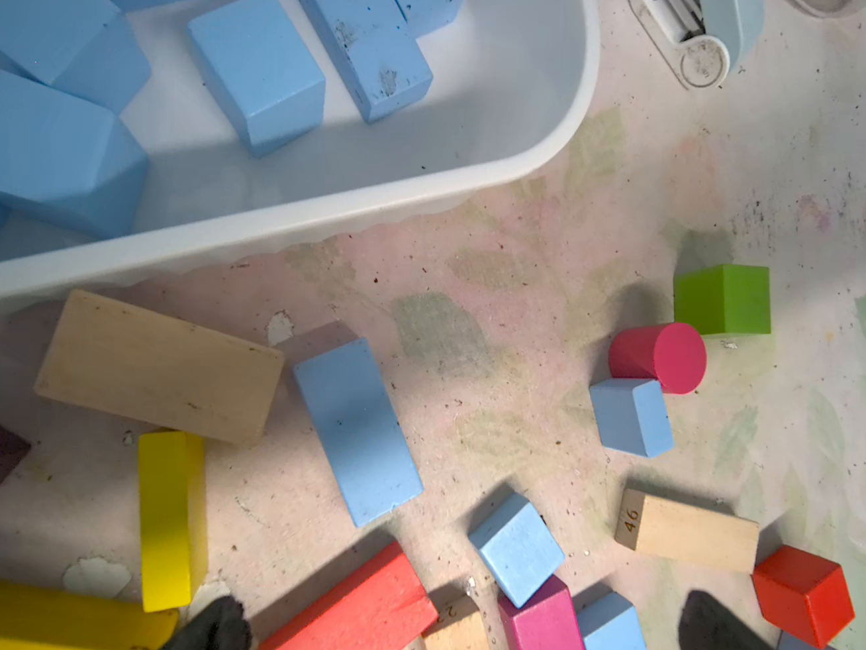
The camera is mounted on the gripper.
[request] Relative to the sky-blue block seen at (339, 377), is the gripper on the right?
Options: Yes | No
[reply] Yes
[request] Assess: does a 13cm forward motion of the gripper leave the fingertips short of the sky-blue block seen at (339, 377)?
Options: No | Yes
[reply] No
